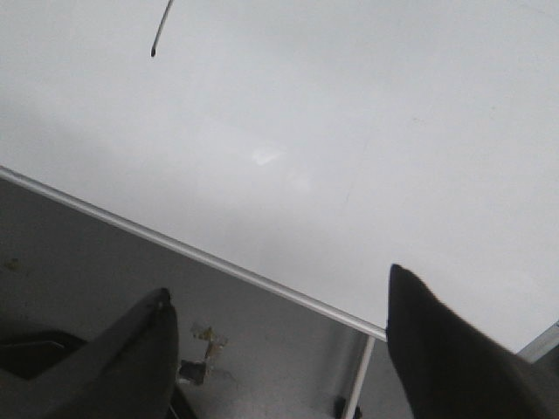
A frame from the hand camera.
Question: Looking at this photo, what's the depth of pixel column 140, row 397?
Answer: I'd say 89 mm.

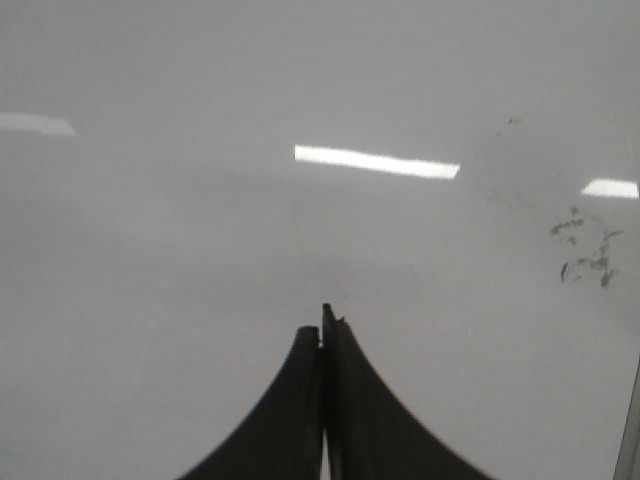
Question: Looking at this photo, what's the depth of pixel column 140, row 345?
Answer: I'd say 381 mm.

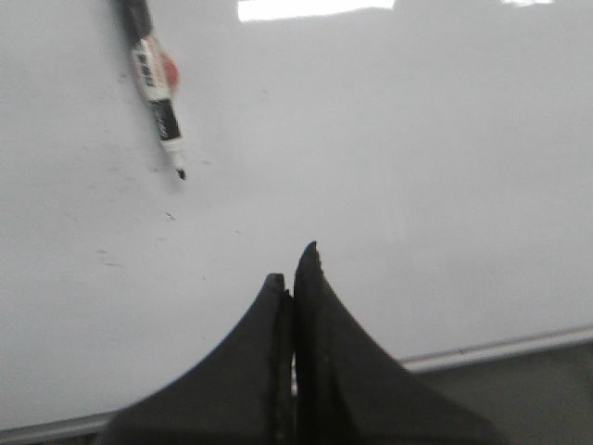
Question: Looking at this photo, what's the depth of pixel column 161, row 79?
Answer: I'd say 309 mm.

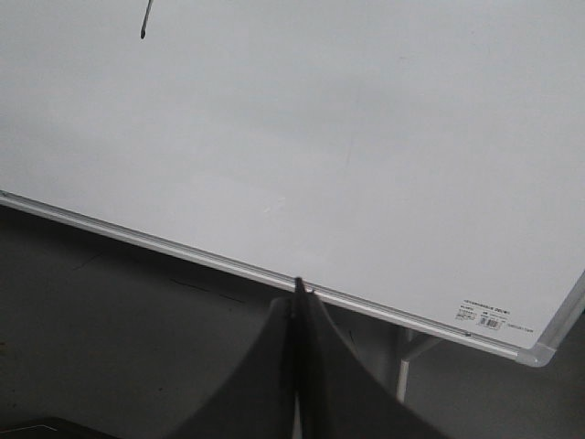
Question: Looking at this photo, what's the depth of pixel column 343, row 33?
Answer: I'd say 369 mm.

